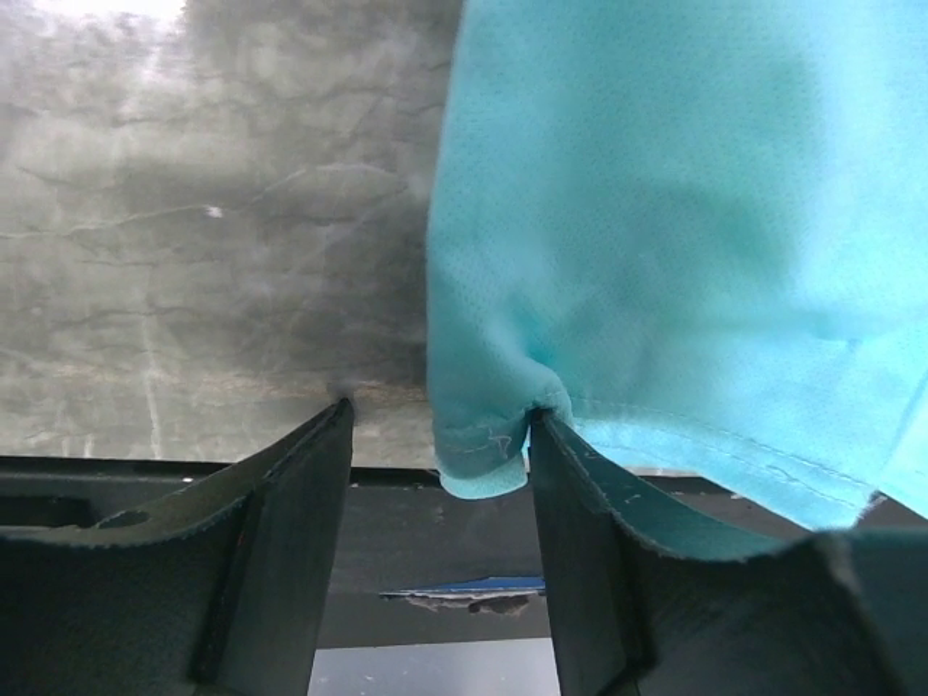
With the gripper as reference, the teal fabric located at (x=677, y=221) sits to the right.
In the gripper's forward direction, the gap from the tips to the teal fabric measures 11 mm.
